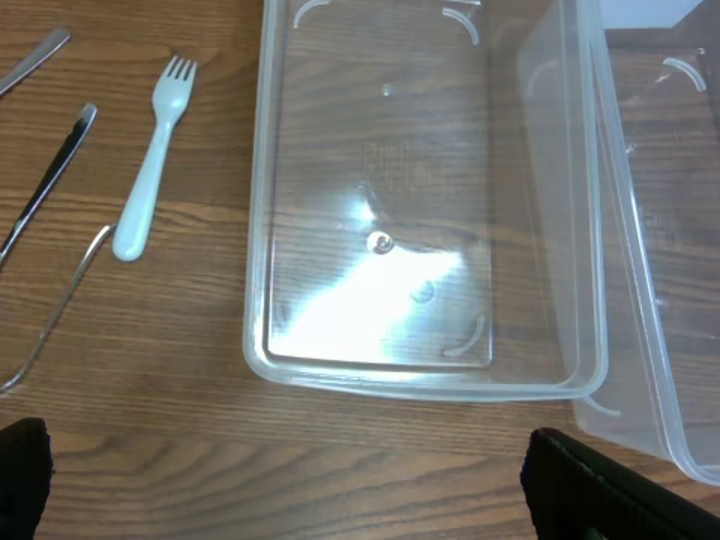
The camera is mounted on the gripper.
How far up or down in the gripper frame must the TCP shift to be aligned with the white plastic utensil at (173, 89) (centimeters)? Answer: 3.6 up
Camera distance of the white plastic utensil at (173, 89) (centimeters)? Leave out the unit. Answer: 35.7
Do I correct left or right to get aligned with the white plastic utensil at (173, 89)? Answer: left
